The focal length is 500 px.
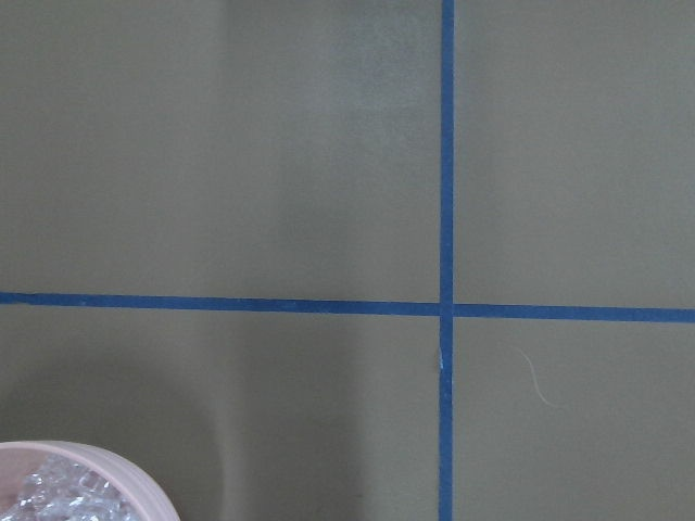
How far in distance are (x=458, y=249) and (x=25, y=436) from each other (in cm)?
37.3

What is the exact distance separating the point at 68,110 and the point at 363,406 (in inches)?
13.77

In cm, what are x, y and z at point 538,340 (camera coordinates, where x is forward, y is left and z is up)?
(37.6, -14.2, -6.1)

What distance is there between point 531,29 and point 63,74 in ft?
1.303

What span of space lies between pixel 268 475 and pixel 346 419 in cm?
7.3

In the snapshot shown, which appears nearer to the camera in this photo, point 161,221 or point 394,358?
point 394,358

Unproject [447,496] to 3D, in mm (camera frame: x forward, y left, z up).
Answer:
(368, -73, -174)

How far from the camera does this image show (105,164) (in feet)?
1.378

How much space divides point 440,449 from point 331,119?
0.271 m

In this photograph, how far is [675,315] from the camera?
0.371 metres

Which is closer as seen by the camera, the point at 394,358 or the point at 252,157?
the point at 394,358

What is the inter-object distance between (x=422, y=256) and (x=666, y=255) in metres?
0.182

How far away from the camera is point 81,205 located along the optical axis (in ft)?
1.368

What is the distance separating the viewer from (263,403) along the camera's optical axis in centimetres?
38.6

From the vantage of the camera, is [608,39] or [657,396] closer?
[657,396]

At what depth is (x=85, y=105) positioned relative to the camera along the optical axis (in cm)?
42.8

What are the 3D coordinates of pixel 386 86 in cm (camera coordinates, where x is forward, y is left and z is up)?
(41.1, -3.0, 14.1)

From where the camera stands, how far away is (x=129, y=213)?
41.3 centimetres

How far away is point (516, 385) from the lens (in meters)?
0.374

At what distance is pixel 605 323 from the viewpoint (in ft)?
1.228

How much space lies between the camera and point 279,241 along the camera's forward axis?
1.315ft
